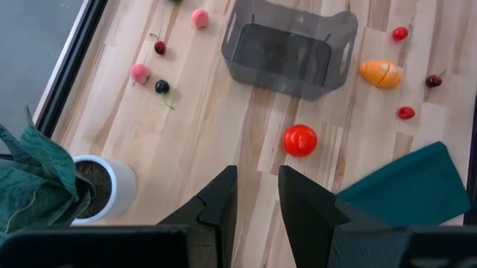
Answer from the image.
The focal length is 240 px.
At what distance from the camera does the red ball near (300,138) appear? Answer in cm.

38.9cm

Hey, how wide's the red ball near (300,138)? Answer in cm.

5.5cm

